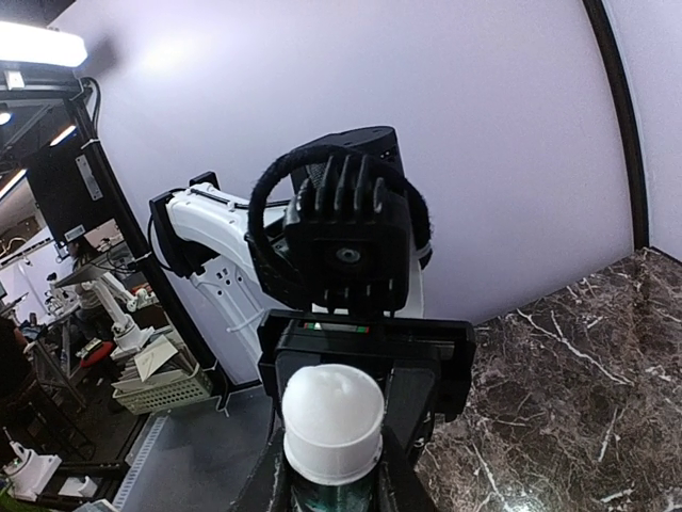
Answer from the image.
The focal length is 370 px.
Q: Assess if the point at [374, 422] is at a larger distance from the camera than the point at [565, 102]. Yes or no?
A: no
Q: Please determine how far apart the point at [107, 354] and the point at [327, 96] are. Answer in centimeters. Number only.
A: 279.5
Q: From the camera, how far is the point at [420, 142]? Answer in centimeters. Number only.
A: 59.1
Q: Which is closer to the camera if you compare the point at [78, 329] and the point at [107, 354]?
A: point at [107, 354]
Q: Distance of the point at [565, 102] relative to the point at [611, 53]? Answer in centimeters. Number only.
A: 16.1
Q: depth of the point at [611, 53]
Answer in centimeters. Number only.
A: 49.0
